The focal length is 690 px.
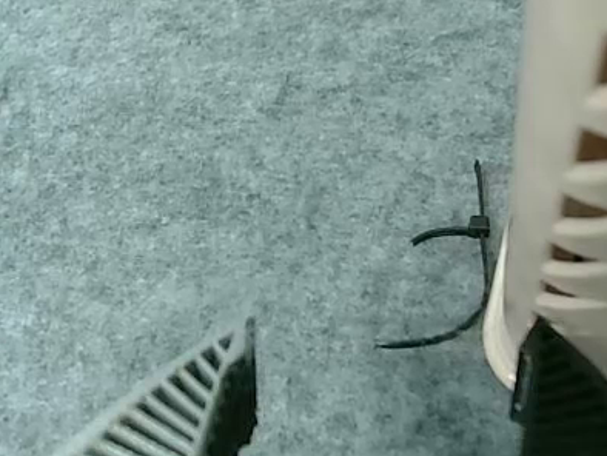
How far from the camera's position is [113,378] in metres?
0.20

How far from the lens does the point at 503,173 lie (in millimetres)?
207

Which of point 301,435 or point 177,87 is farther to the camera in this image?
point 177,87

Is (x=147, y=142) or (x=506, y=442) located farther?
(x=147, y=142)

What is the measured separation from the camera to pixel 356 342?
7.53 inches

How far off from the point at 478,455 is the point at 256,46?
0.501ft

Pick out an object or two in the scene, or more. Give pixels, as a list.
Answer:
- thin black cable tie (481,228)

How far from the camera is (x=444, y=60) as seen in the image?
229 millimetres

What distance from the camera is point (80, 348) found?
206mm

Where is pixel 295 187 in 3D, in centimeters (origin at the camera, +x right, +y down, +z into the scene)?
(-0.3, -1.3, 21.7)

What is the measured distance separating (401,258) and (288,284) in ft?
0.11

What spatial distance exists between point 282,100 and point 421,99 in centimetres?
4.6

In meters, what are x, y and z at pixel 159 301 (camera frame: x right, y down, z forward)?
(-0.043, 0.022, 0.208)

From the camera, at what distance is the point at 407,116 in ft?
0.73

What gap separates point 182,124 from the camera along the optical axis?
0.775 ft

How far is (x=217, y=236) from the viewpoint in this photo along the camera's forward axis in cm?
21.4
